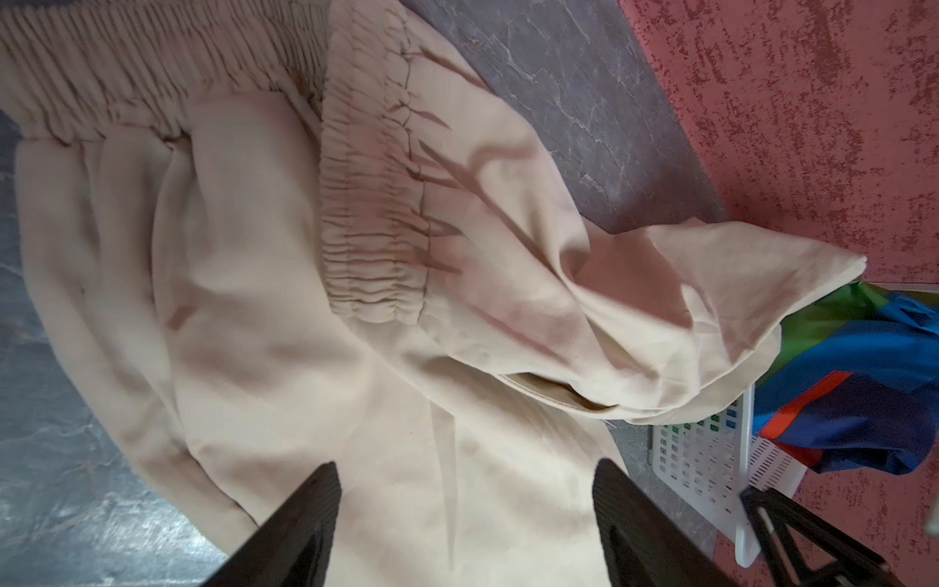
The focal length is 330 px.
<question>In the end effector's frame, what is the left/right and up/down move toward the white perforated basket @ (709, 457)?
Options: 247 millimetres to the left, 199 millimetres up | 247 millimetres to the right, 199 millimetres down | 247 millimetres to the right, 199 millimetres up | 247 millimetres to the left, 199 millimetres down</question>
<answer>247 millimetres to the right, 199 millimetres down</answer>
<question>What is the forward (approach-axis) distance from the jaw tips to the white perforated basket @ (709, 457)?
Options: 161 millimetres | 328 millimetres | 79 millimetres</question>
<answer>161 millimetres</answer>
